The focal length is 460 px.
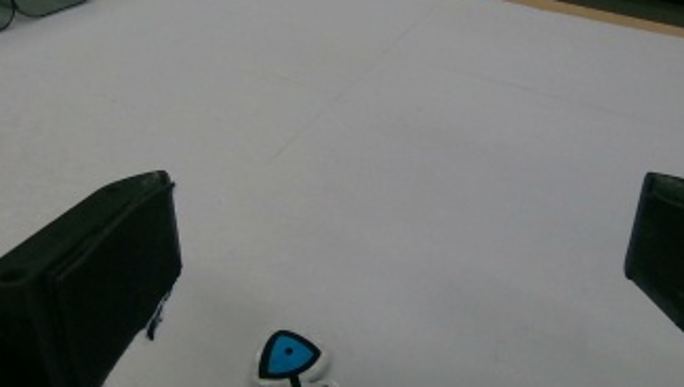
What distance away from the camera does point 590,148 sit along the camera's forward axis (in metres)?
0.223

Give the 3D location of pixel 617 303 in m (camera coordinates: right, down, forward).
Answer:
(0.095, 0.038, 0.155)

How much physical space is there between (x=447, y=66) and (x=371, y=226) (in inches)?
5.94

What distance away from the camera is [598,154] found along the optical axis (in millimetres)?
219

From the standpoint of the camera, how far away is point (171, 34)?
29.6 centimetres

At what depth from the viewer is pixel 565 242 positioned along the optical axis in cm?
17.5

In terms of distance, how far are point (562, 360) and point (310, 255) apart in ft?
0.290

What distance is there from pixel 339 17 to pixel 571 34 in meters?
0.175

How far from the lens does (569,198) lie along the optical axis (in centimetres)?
19.5

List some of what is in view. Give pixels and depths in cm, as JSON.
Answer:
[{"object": "fish charm", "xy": [295, 379], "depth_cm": 12.6}]

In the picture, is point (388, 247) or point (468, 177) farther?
point (468, 177)

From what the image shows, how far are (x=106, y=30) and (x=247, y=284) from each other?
22.9 cm

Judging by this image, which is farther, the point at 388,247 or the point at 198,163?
the point at 198,163

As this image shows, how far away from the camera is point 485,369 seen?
136 millimetres

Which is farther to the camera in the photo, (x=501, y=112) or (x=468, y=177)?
(x=501, y=112)

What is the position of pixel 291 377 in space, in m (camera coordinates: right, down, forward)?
(-0.013, 0.050, 0.127)

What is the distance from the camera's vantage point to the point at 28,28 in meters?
0.291

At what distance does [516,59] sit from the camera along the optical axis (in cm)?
29.5
